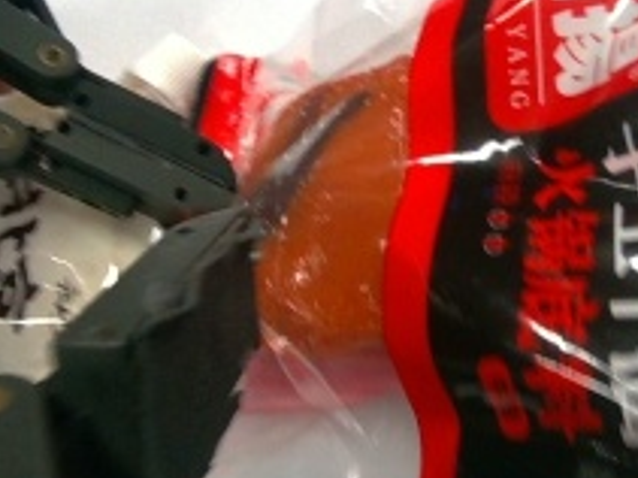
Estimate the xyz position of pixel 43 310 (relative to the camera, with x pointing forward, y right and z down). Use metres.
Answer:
(0.171, -0.064, 0.017)

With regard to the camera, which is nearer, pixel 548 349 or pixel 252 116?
pixel 548 349

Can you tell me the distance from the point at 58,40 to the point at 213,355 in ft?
0.32

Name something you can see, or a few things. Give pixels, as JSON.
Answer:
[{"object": "packet", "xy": [621, 240]}]

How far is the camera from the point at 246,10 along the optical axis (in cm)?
20.4

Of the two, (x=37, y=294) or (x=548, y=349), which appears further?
(x=37, y=294)

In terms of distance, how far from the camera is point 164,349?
72mm

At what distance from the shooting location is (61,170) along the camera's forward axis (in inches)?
6.01

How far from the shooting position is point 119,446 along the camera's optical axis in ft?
0.23

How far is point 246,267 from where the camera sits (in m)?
0.09

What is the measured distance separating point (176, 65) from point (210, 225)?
0.336 feet

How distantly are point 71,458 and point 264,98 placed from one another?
4.85 inches

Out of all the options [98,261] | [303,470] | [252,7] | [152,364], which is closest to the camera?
[152,364]

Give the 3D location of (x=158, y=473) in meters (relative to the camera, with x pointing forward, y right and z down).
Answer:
(0.071, -0.016, 0.023)

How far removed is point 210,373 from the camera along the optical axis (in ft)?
0.27

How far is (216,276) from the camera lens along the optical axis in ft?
0.28

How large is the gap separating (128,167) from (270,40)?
67mm

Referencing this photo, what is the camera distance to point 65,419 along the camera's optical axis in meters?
0.07
